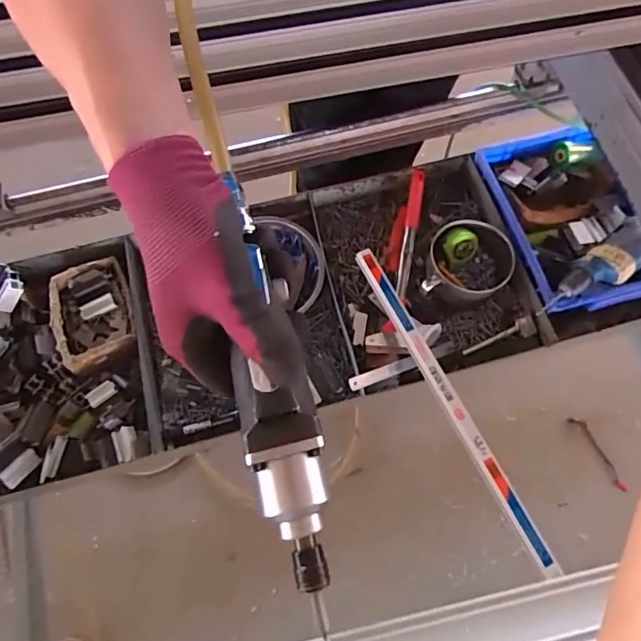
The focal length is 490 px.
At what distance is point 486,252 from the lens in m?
0.919

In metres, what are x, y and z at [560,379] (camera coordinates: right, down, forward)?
(0.706, 0.167, 1.450)

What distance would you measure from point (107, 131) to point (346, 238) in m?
0.705

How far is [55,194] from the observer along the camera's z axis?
0.805 m

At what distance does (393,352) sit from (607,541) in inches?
32.93

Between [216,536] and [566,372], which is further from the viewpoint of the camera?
[566,372]

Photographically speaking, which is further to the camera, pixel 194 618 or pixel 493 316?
pixel 194 618

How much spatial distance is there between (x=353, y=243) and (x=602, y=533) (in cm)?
97.1

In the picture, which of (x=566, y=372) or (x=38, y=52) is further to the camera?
(x=566, y=372)

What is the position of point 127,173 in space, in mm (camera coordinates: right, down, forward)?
(-112, -86, 284)

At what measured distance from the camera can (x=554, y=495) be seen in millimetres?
1333

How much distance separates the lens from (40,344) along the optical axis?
850mm

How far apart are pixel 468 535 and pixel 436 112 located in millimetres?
1026

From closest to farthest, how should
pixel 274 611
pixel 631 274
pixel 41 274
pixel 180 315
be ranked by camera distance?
pixel 180 315
pixel 631 274
pixel 41 274
pixel 274 611

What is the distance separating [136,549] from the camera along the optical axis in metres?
1.132

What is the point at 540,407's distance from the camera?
4.712 feet

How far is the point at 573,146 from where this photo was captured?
36.54 inches

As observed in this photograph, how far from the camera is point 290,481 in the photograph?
0.287m

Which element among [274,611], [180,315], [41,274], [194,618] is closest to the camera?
[180,315]

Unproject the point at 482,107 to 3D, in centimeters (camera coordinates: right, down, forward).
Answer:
(28.2, -37.2, 83.2)

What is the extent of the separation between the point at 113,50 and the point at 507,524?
132.9cm

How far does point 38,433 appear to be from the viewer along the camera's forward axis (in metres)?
0.851

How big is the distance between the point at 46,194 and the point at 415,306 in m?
0.656
